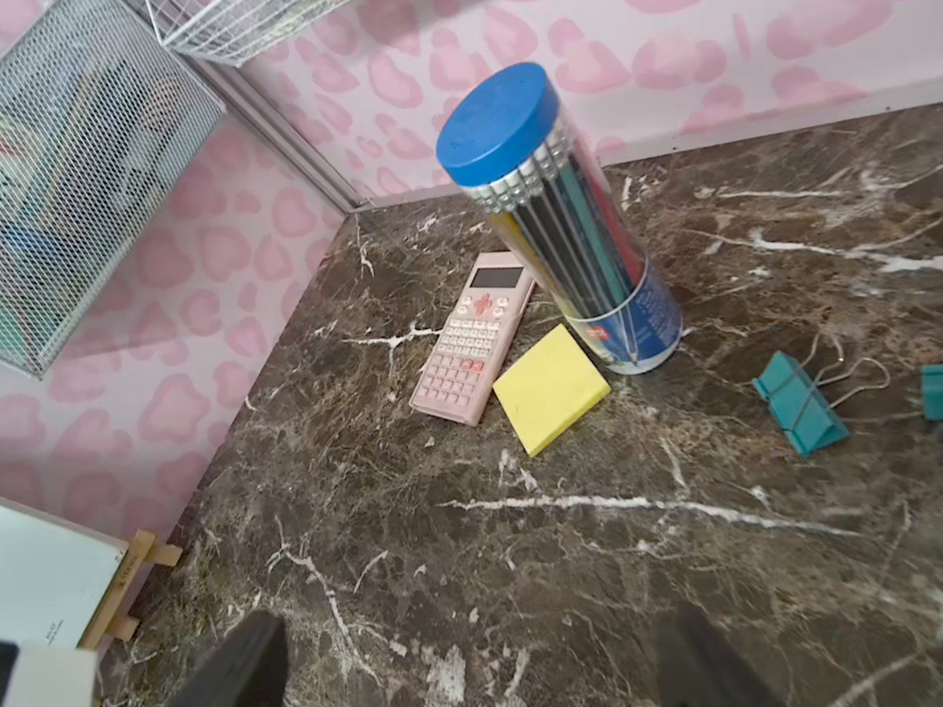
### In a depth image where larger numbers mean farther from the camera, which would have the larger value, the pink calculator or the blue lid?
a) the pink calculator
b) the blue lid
a

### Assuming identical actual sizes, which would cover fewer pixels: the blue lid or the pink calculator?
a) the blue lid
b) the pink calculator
b

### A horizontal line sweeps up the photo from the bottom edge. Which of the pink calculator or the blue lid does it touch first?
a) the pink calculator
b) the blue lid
a

